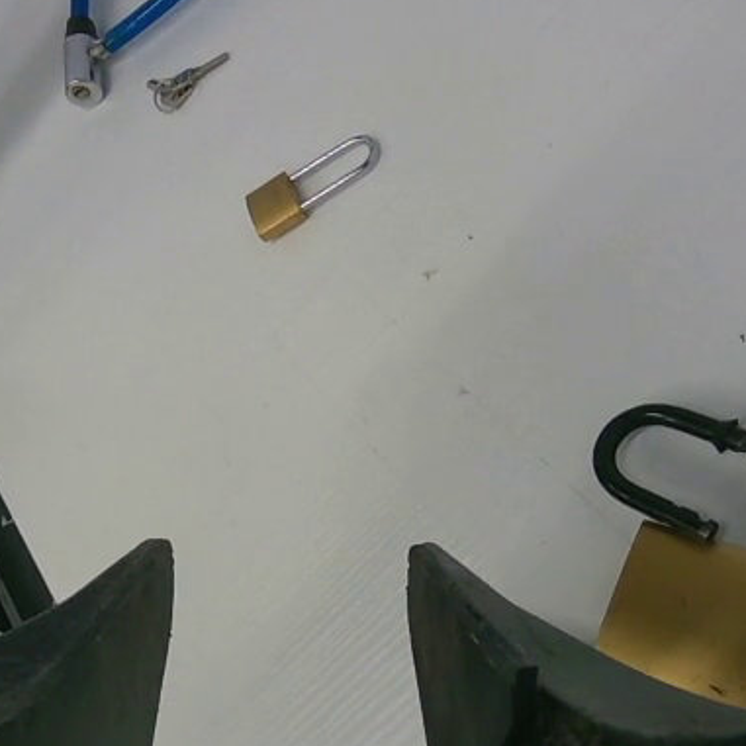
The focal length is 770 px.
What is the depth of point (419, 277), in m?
0.36
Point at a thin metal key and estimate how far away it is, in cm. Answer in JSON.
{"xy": [175, 89], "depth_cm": 46.8}
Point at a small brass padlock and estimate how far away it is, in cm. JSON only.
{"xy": [279, 210], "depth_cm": 39.6}
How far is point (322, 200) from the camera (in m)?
0.40
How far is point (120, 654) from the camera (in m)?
0.10
